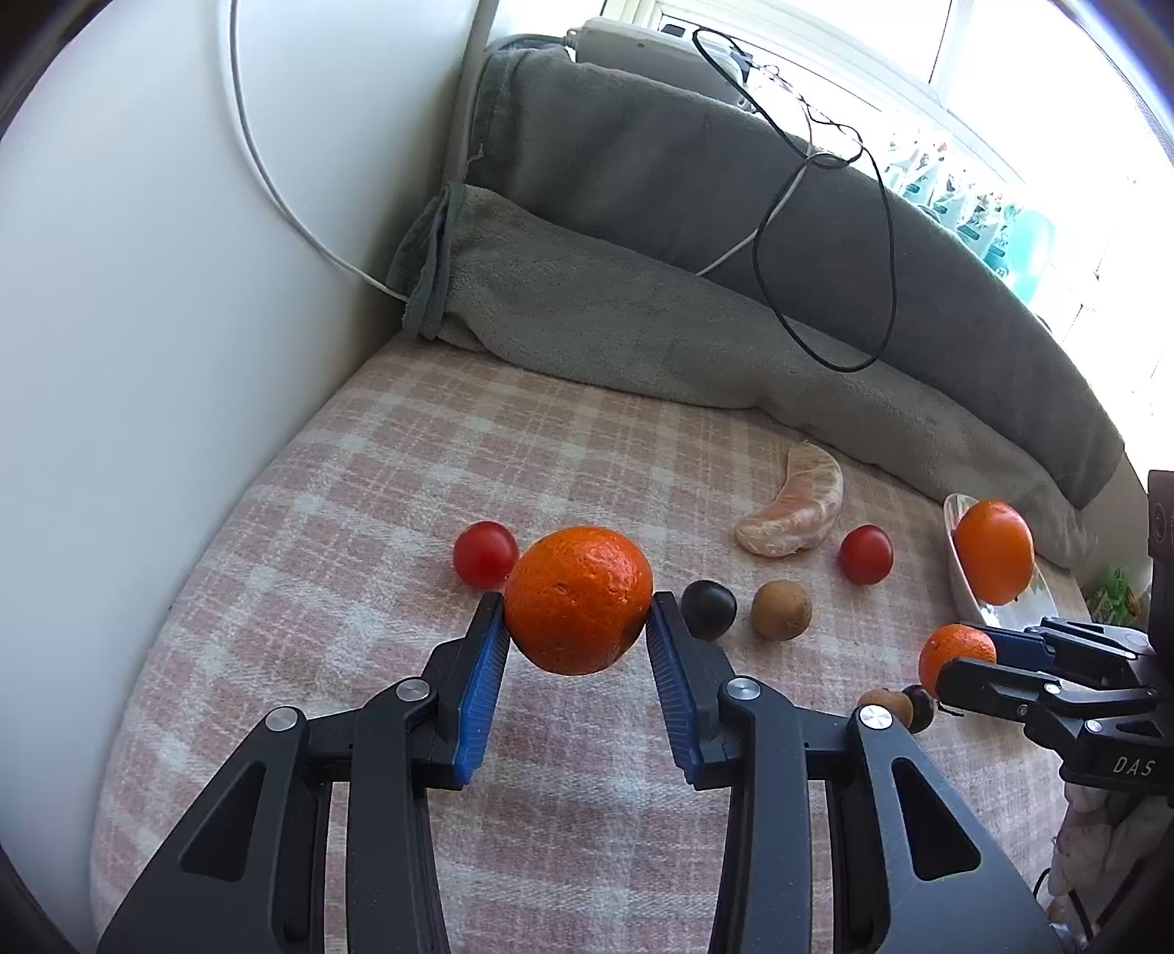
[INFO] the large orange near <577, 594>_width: 39 mm
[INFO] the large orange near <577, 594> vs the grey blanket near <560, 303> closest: The large orange
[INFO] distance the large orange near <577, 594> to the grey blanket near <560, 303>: 216 mm
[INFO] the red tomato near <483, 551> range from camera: 159 mm
